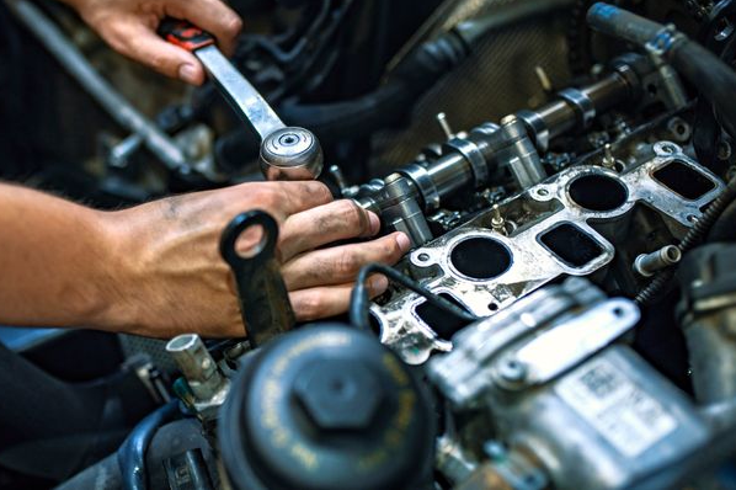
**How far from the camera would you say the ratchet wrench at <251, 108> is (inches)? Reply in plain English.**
In camera coordinates, the ratchet wrench at <251, 108> has a depth of 24.0in.

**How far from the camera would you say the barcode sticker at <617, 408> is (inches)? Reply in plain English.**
In camera coordinates, the barcode sticker at <617, 408> has a depth of 16.7in.

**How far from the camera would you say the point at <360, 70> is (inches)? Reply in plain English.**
In camera coordinates, the point at <360, 70> has a depth of 32.8in.

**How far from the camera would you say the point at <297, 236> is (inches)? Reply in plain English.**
In camera coordinates, the point at <297, 236> has a depth of 21.6in.

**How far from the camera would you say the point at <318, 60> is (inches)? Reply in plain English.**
In camera coordinates, the point at <318, 60> has a depth of 32.2in.

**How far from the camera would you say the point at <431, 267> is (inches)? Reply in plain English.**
In camera coordinates, the point at <431, 267> has a depth of 22.3in.

